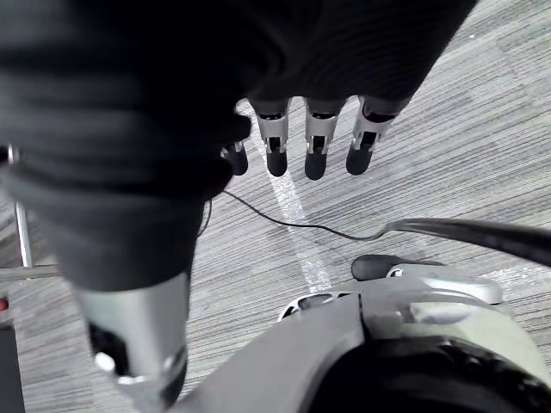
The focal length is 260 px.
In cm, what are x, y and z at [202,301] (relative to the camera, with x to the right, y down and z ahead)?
(-18.7, 24.2, 73.8)

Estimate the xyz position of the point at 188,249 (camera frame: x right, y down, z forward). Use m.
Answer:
(-0.019, 0.008, 0.061)

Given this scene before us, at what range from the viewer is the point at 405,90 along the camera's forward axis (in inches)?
3.49

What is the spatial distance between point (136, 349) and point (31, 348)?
1433 millimetres

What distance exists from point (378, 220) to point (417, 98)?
277 millimetres

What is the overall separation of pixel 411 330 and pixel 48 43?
0.133 metres

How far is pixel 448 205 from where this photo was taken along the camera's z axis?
53.6 centimetres

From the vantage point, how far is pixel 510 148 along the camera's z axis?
51.0cm

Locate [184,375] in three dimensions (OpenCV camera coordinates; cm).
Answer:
(-2.5, 4.7, 7.7)

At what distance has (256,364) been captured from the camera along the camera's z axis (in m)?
0.085

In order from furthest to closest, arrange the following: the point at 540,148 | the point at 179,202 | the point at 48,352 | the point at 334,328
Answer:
the point at 48,352 → the point at 540,148 → the point at 334,328 → the point at 179,202

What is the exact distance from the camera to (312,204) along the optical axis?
626 millimetres

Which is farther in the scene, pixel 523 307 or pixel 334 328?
pixel 523 307

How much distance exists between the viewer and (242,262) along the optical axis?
0.693m

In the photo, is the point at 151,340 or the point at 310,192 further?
the point at 310,192

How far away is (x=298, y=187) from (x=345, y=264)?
0.215 metres

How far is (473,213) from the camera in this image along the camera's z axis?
52.5 centimetres

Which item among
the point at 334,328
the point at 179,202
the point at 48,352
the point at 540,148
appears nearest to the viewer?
the point at 179,202

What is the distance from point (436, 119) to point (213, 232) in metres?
0.594

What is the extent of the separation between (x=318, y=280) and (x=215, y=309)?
30.3 centimetres

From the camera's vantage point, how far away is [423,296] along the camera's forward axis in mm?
131

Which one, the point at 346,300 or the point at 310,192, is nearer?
the point at 346,300

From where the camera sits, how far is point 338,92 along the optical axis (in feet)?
0.284
